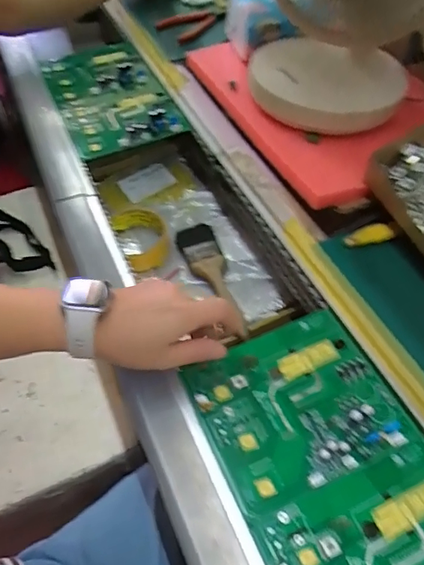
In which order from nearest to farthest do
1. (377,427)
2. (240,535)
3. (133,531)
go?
(240,535) → (377,427) → (133,531)

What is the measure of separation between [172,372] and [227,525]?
13.9 cm

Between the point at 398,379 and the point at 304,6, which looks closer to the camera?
the point at 398,379

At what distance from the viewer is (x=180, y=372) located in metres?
0.427

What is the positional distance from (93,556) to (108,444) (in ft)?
0.521

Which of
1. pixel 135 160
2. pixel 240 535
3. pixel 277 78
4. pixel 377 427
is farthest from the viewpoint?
pixel 135 160

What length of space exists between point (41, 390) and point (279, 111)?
48.6cm

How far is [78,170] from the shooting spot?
590 mm

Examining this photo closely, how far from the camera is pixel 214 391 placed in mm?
410

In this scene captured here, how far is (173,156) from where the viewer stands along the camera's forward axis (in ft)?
2.399

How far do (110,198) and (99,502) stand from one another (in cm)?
39.3

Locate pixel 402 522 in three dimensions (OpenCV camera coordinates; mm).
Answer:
(141, 177, 345)

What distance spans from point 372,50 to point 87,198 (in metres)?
0.375

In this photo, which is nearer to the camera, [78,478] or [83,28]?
[78,478]

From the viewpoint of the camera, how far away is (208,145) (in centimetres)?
60.8

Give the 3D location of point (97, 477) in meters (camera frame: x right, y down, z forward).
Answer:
(-0.151, 0.257, 0.618)

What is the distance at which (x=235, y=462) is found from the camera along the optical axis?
375 millimetres

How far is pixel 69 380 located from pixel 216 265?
269 mm

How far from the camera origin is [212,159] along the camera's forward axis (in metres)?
0.616

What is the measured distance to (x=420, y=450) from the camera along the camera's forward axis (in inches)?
14.82

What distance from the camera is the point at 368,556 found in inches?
13.09

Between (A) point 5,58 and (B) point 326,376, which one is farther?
(A) point 5,58

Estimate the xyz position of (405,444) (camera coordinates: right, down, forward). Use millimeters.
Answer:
(156, 130, 377)
